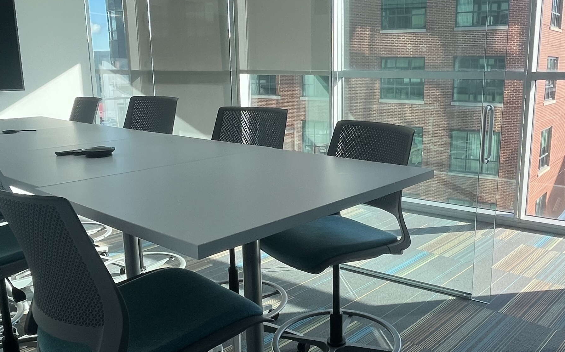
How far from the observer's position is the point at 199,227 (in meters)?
1.31

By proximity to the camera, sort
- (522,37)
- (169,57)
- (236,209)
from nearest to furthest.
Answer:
1. (236,209)
2. (522,37)
3. (169,57)

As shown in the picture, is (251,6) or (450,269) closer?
(450,269)

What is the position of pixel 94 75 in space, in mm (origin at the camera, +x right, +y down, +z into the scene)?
(-2248, -1233, 6470)

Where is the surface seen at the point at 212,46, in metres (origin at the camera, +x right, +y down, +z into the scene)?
(-0.71, -1.38, 5.50)

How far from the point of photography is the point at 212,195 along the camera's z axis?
1.67 m

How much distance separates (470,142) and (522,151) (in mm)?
1616

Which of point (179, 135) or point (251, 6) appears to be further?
point (251, 6)

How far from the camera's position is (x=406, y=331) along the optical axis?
2800 mm

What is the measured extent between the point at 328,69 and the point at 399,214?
8.42ft

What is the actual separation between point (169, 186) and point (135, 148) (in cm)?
104

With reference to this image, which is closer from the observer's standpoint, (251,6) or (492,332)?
(492,332)

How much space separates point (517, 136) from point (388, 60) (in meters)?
1.60

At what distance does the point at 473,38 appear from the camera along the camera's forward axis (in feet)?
9.71

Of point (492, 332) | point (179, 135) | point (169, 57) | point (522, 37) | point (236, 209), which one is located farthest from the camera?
point (169, 57)

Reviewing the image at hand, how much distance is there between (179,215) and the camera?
56.8 inches

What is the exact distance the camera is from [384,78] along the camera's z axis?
355 centimetres

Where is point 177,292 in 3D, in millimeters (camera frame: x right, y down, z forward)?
(-315, 362, 1623)

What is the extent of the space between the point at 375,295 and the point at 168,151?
1.64 meters

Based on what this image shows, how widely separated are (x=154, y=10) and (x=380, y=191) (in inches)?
194

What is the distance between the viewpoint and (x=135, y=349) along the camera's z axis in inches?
52.0

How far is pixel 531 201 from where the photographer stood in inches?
177

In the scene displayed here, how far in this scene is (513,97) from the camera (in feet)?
14.0
